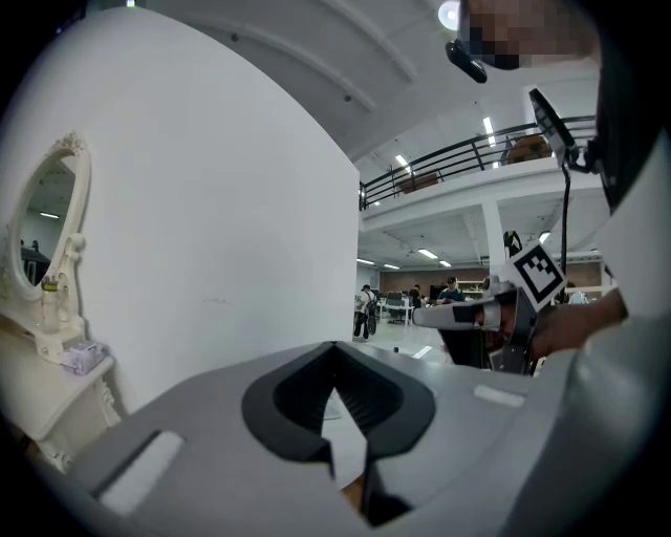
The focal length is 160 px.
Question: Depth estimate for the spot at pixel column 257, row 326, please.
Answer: 64.6 cm

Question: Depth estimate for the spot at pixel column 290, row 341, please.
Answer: 74.3 cm

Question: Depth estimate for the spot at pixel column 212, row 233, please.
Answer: 54.6 cm

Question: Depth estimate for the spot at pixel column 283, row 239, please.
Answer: 75.1 cm

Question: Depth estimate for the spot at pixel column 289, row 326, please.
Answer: 74.8 cm

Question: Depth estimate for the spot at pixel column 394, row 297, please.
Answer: 602.0 cm

